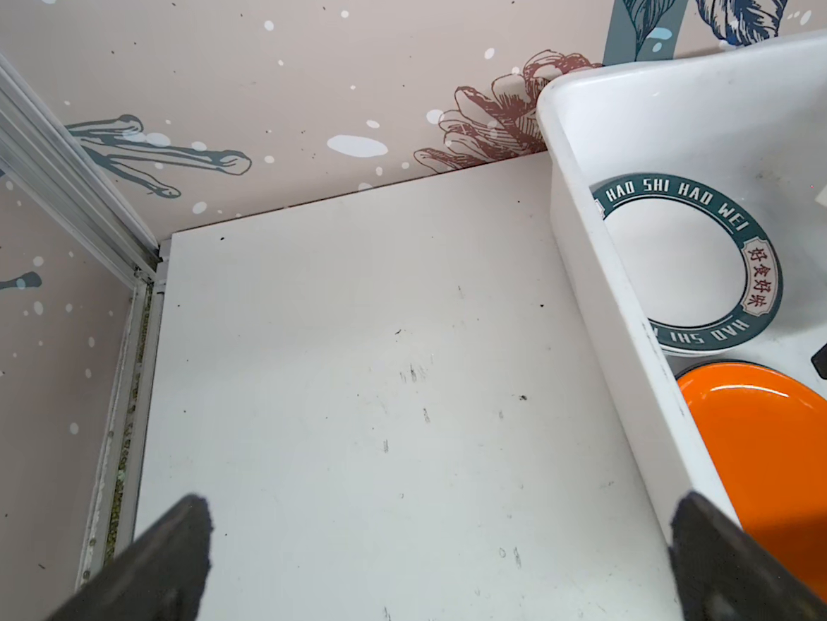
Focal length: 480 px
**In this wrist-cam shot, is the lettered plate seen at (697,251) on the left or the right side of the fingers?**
right

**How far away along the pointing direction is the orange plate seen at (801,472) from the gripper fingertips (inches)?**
It's 6.9 in.

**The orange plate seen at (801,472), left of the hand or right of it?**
Right, as far as I can tell.

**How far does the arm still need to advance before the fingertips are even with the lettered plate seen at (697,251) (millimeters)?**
Approx. 332 mm.

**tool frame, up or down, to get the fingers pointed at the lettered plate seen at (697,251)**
Shift down.

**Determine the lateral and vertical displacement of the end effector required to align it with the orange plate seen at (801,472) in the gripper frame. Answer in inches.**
Shift 10.6 in to the right and 8.2 in down.

